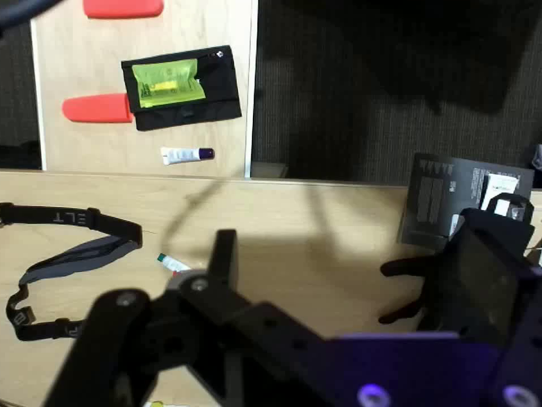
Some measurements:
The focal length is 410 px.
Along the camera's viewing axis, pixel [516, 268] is 5.0 in out.
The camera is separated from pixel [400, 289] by 23.6 in.
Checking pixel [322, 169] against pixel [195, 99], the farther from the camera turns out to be pixel [322, 169].
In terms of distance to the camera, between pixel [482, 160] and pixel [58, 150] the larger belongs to pixel [482, 160].
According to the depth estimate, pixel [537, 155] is 50.7 in from the camera.
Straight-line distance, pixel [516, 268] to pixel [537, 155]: 55.0 in.
